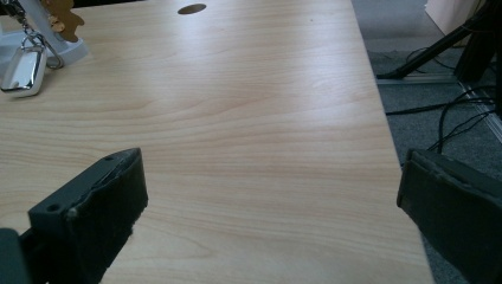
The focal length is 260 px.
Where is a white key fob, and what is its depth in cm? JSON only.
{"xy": [23, 77], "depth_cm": 28.3}
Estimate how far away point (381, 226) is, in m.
0.130
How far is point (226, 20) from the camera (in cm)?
36.7
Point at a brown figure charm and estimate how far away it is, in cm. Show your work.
Position in the image: (65, 20)
Opposite edges: (50, 24), (75, 14)
Span in pixels = √((75 - 50)² + (24 - 14)²) = 27 px
Actual span ≈ 3.2 cm
Distance from the camera = focal length · actual span / span in pixels = 260 · 3.2 / 27 = 30.8 cm
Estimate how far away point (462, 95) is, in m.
1.191
